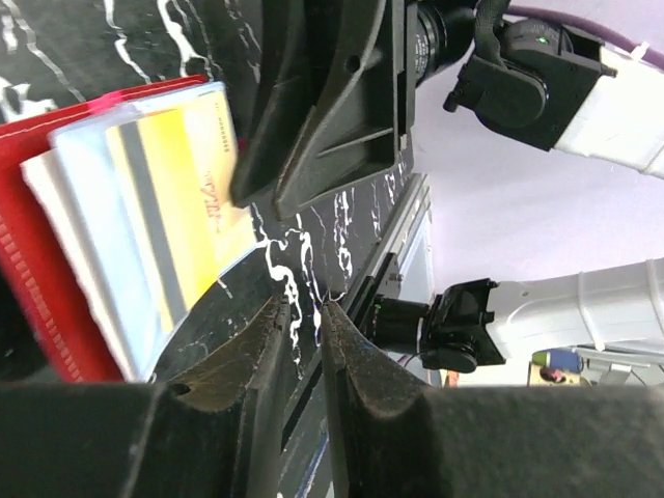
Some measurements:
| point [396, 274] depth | 24.0 inches |
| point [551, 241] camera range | 27.9 inches |
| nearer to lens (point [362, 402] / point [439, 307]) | point [362, 402] |
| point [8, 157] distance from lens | 4.8 inches |
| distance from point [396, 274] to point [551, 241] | 10.9 inches |
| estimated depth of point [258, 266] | 12.4 inches |
